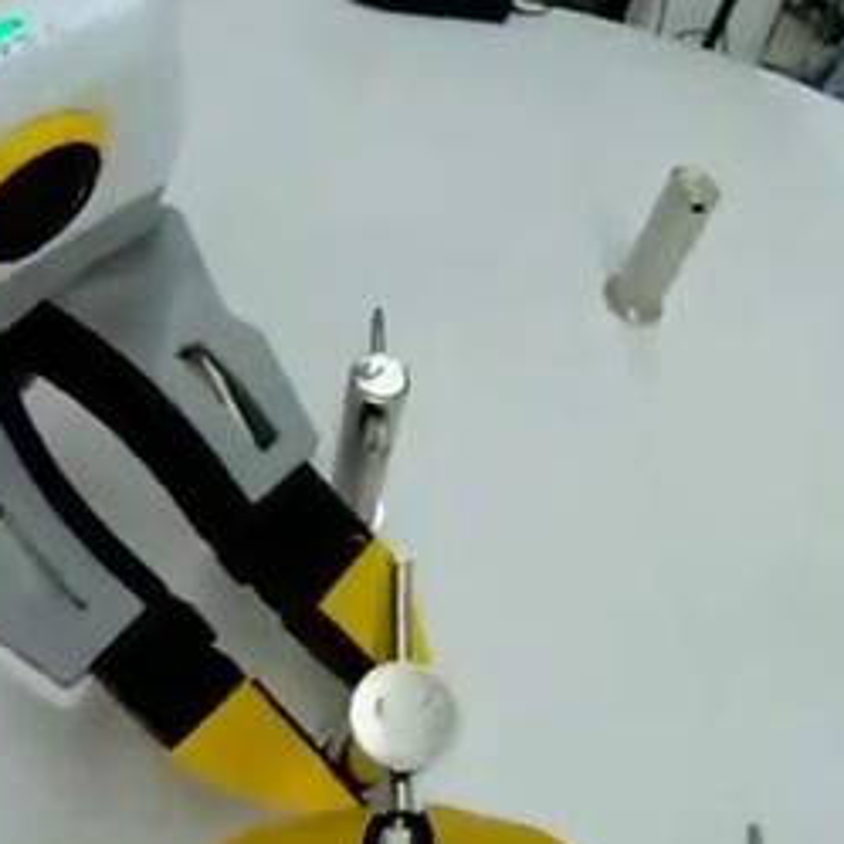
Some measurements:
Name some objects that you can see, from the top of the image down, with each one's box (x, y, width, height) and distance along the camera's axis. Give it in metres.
silver metal cylinder: [603, 169, 116, 156], 0.254 m
silver metal cylinder: [332, 353, 78, 172], 0.149 m

